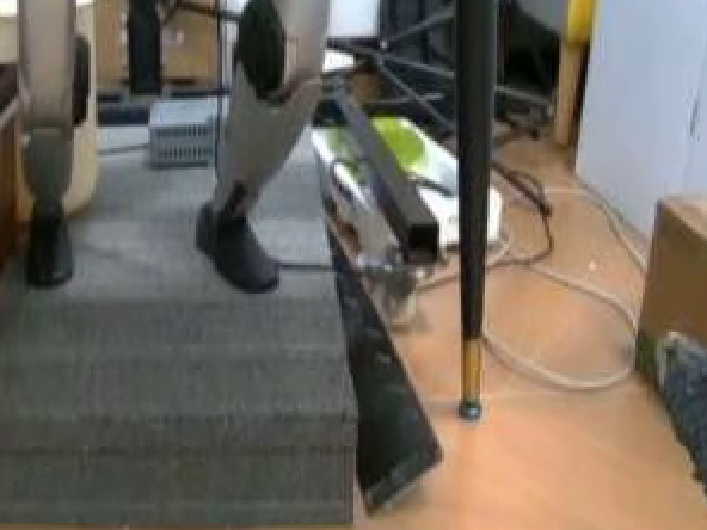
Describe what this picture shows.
A cluttered indoor space shows a pair of mechanical-looking legs on a grey layered platform, with cables, boxes and assorted equipment around it on an orange-brown floor.
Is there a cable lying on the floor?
Yes, a pale cable curves across the floor on the right.
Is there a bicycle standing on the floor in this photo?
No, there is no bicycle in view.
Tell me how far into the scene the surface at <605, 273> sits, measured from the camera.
About 1422 millimeters
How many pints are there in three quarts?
There are six pints in three quarts.
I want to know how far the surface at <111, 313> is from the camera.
About 1006 millimeters
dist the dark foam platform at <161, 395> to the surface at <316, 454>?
About 186 millimeters
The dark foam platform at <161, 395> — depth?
About 869 millimeters
